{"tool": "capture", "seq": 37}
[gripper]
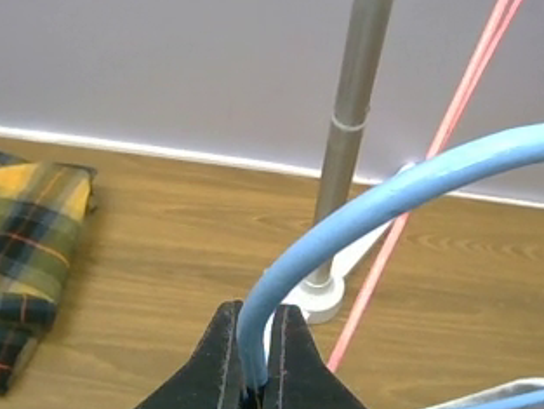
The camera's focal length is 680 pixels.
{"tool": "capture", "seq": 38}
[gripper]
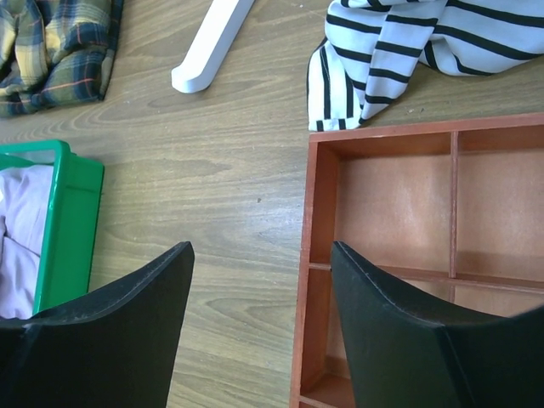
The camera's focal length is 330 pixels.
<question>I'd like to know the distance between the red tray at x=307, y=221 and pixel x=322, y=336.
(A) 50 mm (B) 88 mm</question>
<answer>B</answer>
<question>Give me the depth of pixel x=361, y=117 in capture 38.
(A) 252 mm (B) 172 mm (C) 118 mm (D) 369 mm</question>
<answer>A</answer>
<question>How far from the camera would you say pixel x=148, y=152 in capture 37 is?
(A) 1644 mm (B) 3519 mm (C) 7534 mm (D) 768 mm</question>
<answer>D</answer>
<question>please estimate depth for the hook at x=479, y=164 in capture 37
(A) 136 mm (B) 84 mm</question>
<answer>B</answer>
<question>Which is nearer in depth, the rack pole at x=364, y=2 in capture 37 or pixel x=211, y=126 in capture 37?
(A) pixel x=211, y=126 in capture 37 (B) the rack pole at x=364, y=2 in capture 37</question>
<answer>B</answer>
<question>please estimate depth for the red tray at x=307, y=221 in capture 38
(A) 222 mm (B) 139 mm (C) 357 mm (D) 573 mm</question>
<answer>A</answer>
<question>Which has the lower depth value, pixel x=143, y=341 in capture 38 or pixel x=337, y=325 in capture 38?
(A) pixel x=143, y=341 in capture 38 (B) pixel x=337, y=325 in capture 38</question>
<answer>A</answer>
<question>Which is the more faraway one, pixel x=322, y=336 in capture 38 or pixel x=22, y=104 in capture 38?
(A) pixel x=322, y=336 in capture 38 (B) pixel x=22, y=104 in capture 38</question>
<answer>B</answer>
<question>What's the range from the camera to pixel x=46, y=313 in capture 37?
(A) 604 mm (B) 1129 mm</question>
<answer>A</answer>
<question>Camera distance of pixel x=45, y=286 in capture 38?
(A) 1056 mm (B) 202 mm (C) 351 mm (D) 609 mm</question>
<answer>C</answer>
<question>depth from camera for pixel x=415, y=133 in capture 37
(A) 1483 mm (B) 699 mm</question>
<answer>B</answer>
